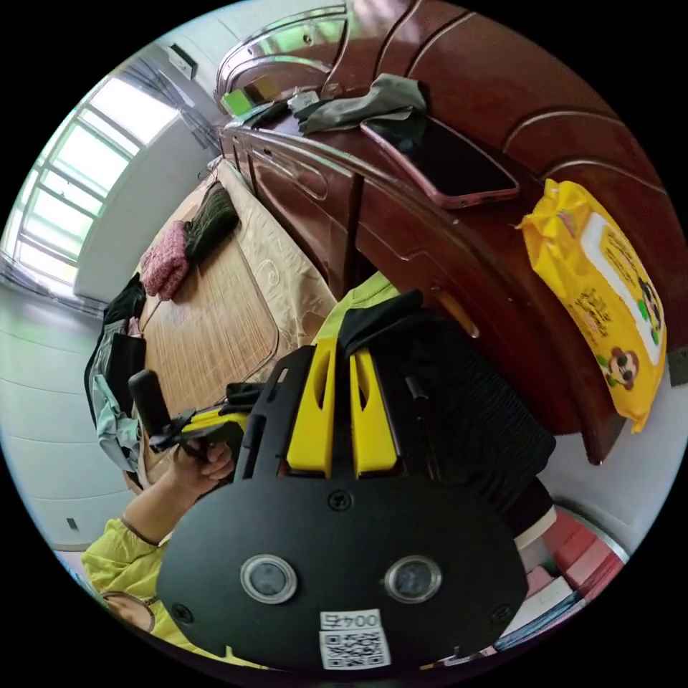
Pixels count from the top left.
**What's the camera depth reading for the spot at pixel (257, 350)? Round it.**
61 cm

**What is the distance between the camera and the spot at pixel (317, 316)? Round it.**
51 cm

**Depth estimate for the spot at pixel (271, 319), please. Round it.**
61 cm

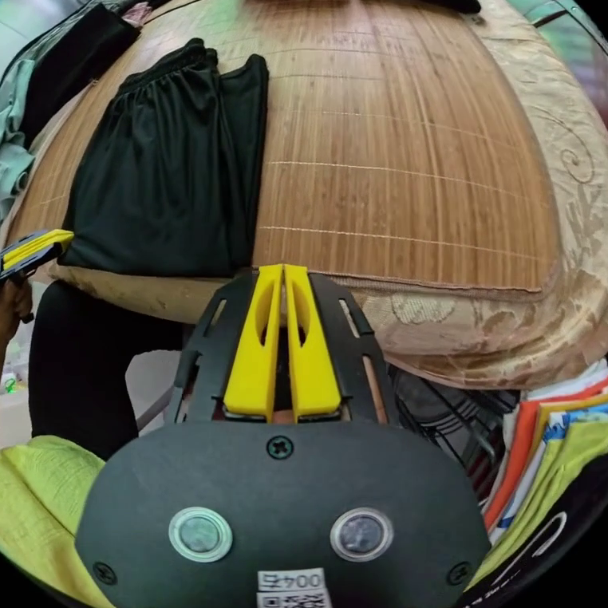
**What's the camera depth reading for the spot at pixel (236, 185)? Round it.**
23 cm

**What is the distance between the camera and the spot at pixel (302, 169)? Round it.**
24 cm

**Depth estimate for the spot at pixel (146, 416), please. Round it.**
65 cm

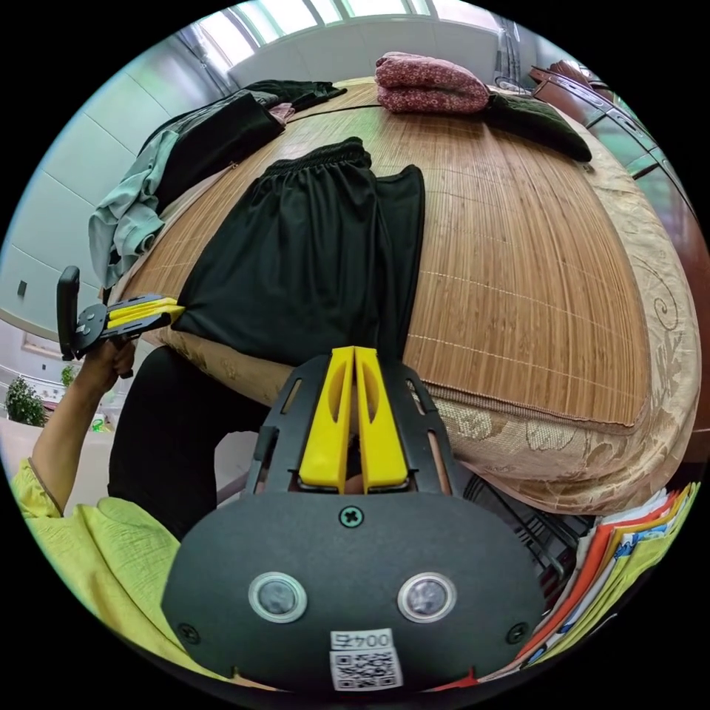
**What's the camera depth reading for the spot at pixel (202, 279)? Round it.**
31 cm

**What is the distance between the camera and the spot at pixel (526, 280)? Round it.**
21 cm

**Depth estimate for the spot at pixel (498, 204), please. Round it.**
24 cm

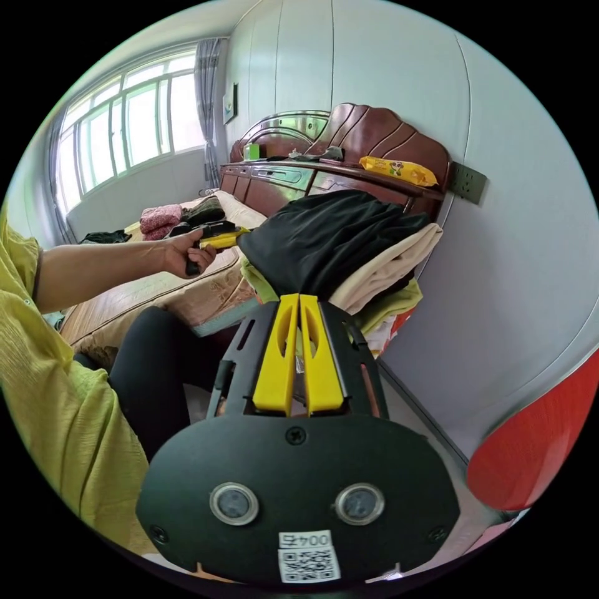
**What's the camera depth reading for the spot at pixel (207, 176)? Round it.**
236 cm

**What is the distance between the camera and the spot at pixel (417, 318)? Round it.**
64 cm

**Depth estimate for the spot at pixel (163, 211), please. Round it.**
93 cm

